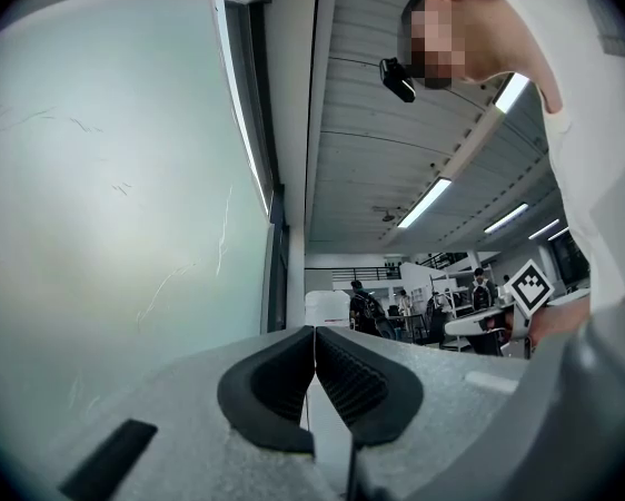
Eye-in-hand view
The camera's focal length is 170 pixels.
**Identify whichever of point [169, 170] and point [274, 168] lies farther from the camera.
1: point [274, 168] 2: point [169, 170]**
1

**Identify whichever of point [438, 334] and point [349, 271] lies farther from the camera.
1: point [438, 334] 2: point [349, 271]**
2

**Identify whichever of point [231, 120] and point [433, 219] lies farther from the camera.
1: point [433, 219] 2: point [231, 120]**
1

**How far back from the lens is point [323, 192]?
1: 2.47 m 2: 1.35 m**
1

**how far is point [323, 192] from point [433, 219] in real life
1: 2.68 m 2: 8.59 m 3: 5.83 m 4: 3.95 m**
1

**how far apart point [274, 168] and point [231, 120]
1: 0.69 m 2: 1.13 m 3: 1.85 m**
2

